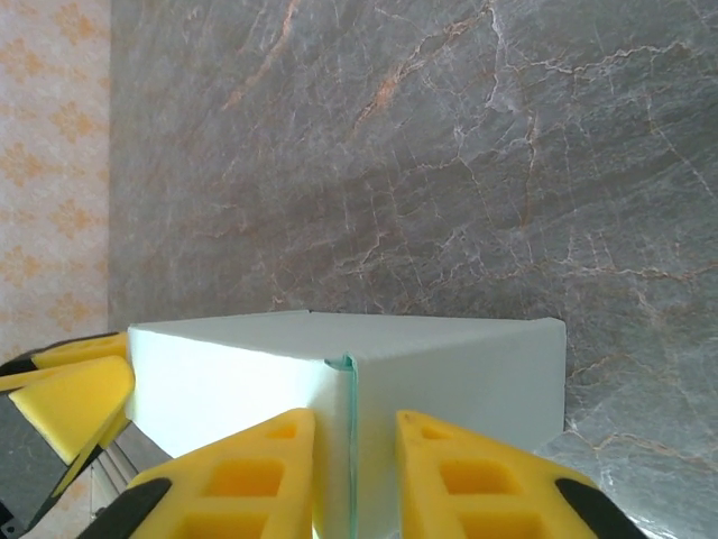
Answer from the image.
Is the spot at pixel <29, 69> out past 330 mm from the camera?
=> yes
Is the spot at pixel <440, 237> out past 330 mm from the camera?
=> no
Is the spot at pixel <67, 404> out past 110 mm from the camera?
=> yes
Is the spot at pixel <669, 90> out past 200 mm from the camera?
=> no
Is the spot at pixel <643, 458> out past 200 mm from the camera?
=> no
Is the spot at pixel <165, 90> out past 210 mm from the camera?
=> yes
